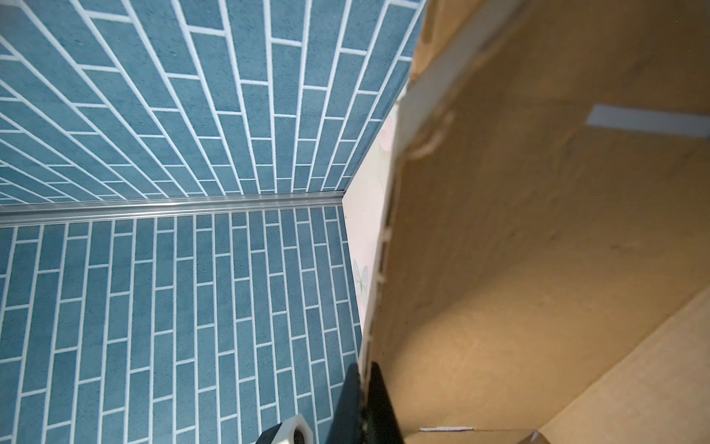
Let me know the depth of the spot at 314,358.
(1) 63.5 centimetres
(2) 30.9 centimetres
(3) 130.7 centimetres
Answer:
(1)
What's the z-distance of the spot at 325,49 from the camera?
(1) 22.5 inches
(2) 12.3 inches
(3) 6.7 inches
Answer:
(2)
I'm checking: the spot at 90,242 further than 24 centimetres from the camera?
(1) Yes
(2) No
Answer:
(1)
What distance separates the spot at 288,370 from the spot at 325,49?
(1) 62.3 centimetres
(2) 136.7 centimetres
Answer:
(1)
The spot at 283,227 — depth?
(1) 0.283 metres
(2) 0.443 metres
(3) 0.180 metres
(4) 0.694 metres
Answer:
(4)
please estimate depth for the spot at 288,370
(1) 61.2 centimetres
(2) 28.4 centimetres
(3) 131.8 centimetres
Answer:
(1)
